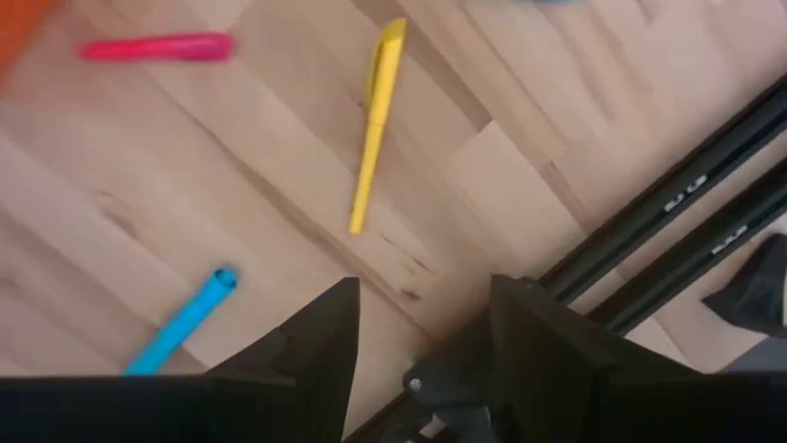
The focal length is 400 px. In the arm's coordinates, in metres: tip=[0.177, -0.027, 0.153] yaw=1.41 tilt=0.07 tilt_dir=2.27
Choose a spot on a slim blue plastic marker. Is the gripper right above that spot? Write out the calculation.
Slim blue plastic marker: pixel (219, 287)
Going straight down, the gripper lands at: (394, 176)
Offset right in the image ≈ -0.119 m
Offset up in the image ≈ -0.072 m
Image right, in the arm's axes = (cos(yaw), sin(yaw)) = (cos(1.41), sin(1.41)) = (0.160, 0.987)
Image up, in the arm's axes = (-sin(yaw), cos(yaw)) = (-0.987, 0.160)
Move = offset right × image right + offset up × image up = -0.119 × (0.160, 0.987) + (-0.072) × (-0.987, 0.160) = (0.052, -0.129) m
Goal = tip + move = (0.177, -0.027) + (0.052, -0.129) = (0.229, -0.156) m
Distance to move = √(0.052² + (-0.129)²) = 0.139 m
Lined up (within 0.02 m)? 0.139 ≥ 0.02, so no
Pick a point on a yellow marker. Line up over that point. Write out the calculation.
Yellow marker: pixel (381, 81)
Going straight down, the gripper lands at: (394, 176)
Offset right in the image ≈ -0.008 m
Offset up in the image ≈ 0.061 m
Image right, in the arm's axes = (cos(yaw), sin(yaw)) = (cos(1.41), sin(1.41)) = (0.160, 0.987)
Image up, in the arm's axes = (-sin(yaw), cos(yaw)) = (-0.987, 0.160)
Move = offset right × image right + offset up × image up = -0.008 × (0.160, 0.987) + 0.061 × (-0.987, 0.160) = (-0.061, 0.002) m
Goal = tip + move = (0.177, -0.027) + (-0.061, 0.002) = (0.116, -0.025) m
Distance to move = √((-0.061)² + 0.002²) = 0.061 m
Lined up before the move (within 0.02 m)? 0.061 ≥ 0.02, so no
